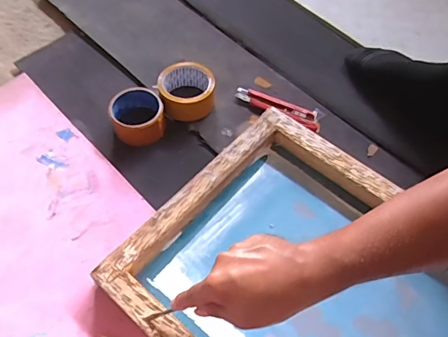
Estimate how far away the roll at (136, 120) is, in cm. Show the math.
Opposite edges: (136, 86), (136, 146)
Real size across the line of sight ≈ 9.9 cm
Size in the image = 146 - 86 = 60 px
Focal length ≈ 410 px
Distance = focal length × real size / size in the image = 410 × 9.9 / 60 = 67.7 cm
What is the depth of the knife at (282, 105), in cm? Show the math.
Opposite edges: (236, 90), (319, 124)
Real size across the line of sight ≈ 15.6 cm
Size in the image = √((319 - 236)² + (124 - 90)²) = 90 px
Distance = focal length × real size / size in the image = 410 × 15.6 / 90 = 71.1 cm
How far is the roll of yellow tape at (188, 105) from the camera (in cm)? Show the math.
Opposite edges: (153, 86), (215, 85)
Real size across the line of sight ≈ 10.7 cm
Size in the image = √((215 - 153)² + (86 - 85)²) = 62 px
Distance = focal length × real size / size in the image = 410 × 10.7 / 62 = 70.8 cm
